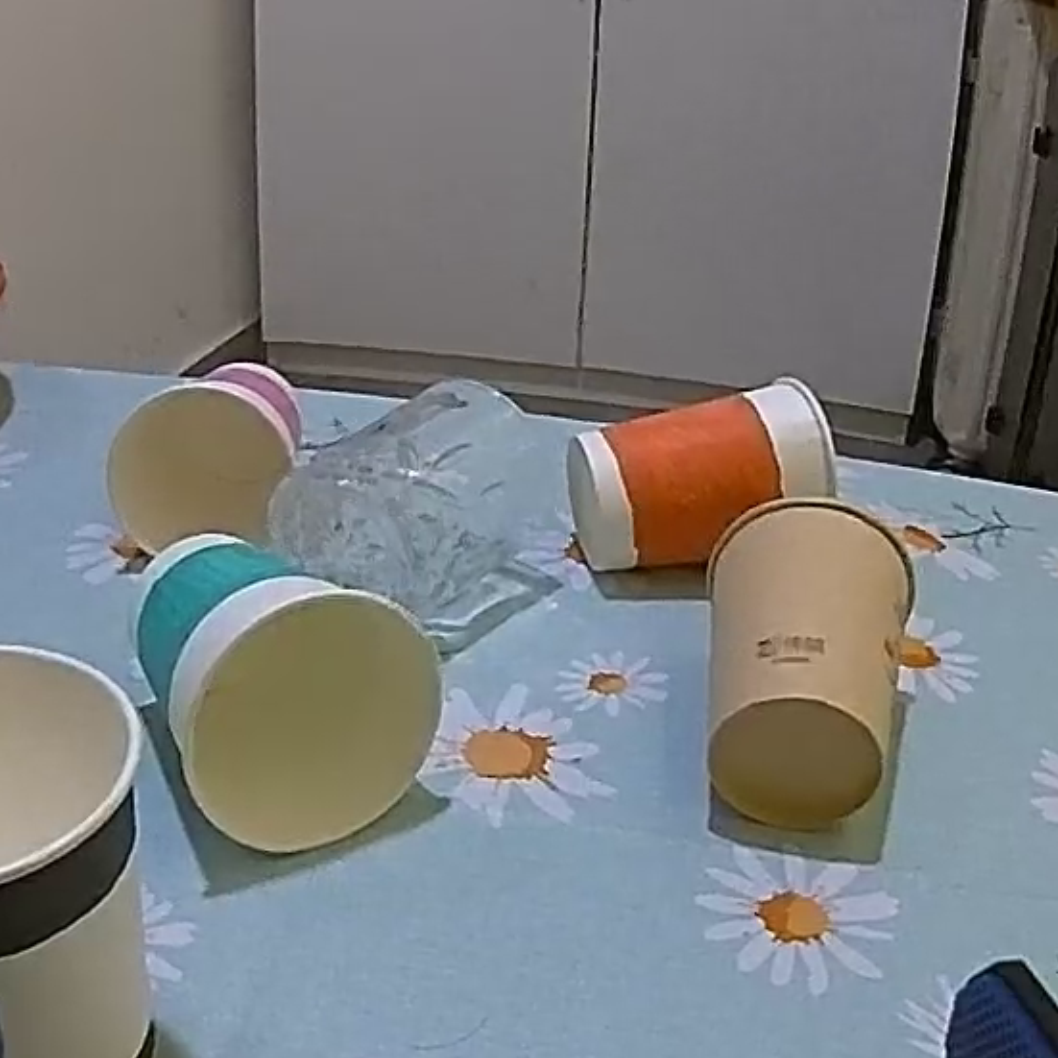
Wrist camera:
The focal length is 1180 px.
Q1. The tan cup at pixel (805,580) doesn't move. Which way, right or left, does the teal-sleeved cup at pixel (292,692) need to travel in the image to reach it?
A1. Right.

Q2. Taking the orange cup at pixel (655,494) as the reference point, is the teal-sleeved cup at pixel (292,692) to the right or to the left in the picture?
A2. Left.

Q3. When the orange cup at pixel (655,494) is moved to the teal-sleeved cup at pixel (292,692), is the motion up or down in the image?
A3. Down.

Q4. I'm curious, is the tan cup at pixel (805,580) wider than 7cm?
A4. No.

